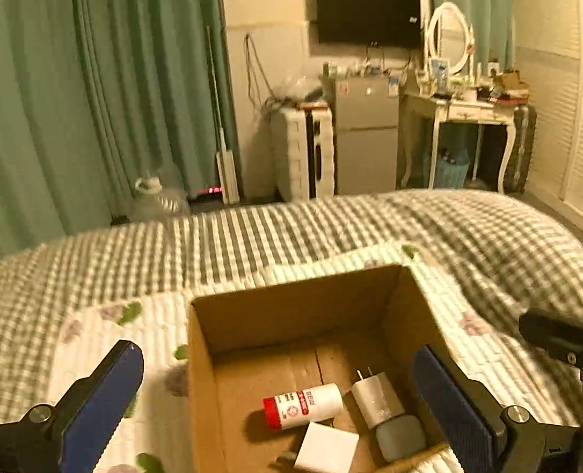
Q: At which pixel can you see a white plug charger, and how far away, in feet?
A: (375, 397), 1.0 ft
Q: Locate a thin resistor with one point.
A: I can't spot any thin resistor.
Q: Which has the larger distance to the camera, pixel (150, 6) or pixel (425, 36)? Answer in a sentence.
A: I'd go with pixel (425, 36).
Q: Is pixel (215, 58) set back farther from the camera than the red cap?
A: yes
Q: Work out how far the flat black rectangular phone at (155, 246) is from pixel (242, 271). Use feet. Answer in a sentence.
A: I can't tell, because I don't see any flat black rectangular phone.
